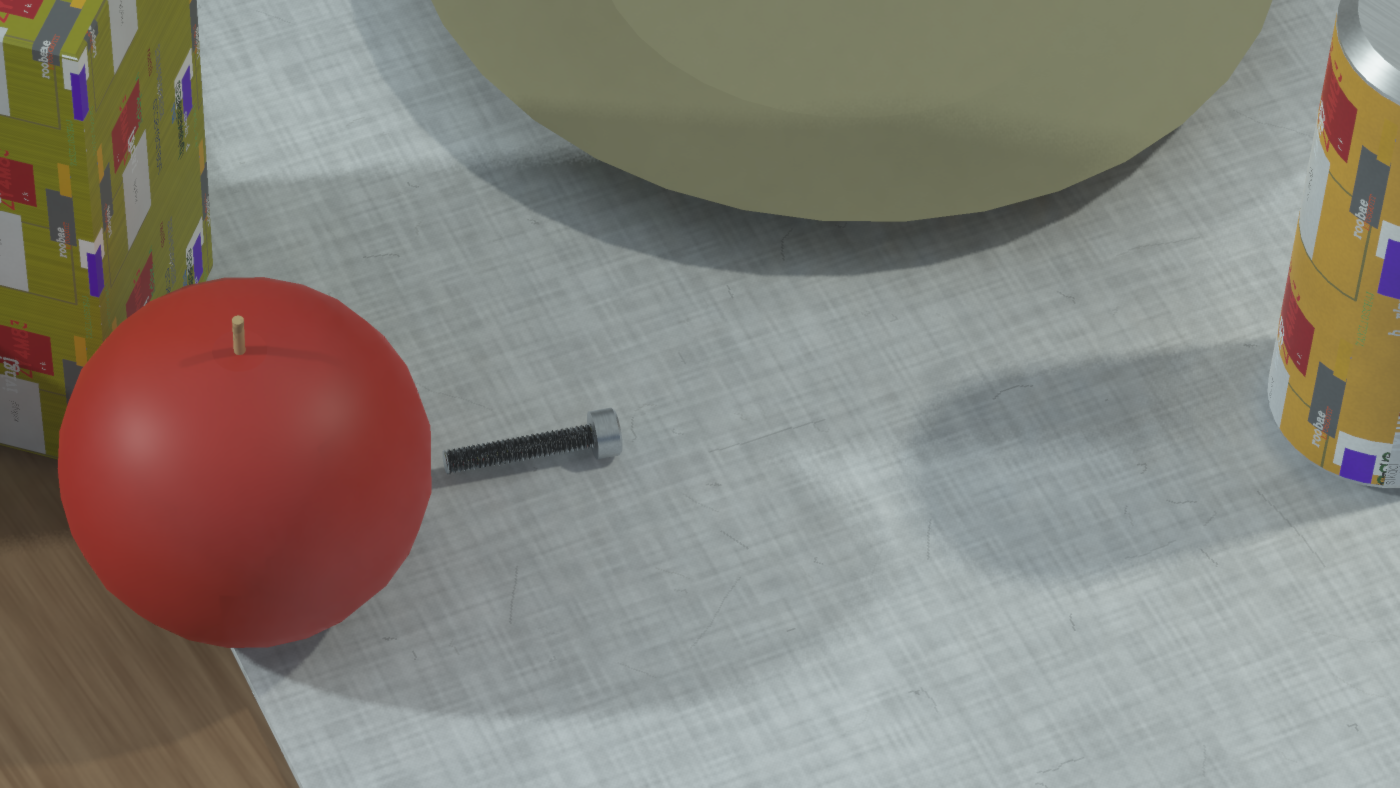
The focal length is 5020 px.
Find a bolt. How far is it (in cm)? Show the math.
Pixel: (543, 444)
Edges: (443, 462), (620, 430)
Span in the image = sqrt((620 - 443)^2 + (462 - 430)^2) = 180 px
Actual span ≈ 4.2 cm
Depth = focal length * actual span / span in the image = 5020 * 4.2 / 180 = 117.1 cm
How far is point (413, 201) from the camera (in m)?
1.224
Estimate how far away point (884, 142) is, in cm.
123.0
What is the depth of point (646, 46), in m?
1.253
